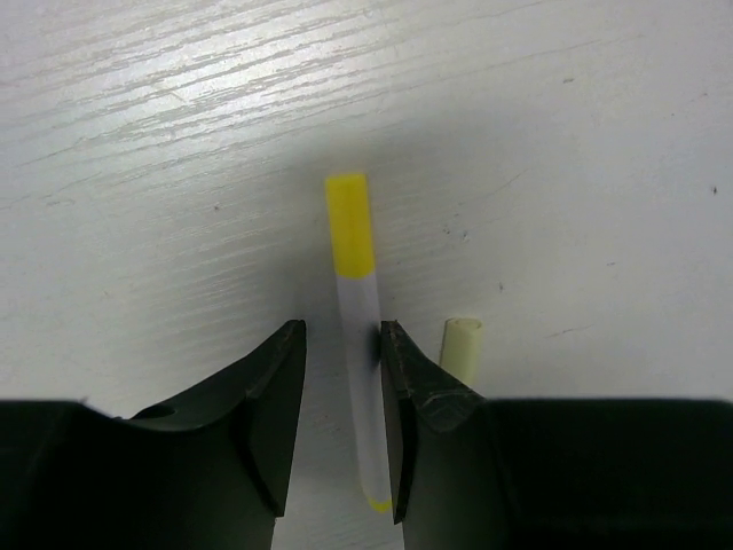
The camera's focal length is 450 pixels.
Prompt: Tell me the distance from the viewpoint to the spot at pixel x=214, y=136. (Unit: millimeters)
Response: 130 millimeters

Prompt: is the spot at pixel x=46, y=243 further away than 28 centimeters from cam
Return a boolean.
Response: false

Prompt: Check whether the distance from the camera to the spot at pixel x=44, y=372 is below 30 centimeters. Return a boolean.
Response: true

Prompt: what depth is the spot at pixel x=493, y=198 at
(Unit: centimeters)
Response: 14.5 centimeters

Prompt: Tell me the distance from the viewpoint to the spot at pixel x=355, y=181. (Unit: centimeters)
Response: 13.5 centimeters

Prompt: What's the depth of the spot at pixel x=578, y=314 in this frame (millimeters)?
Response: 162 millimeters

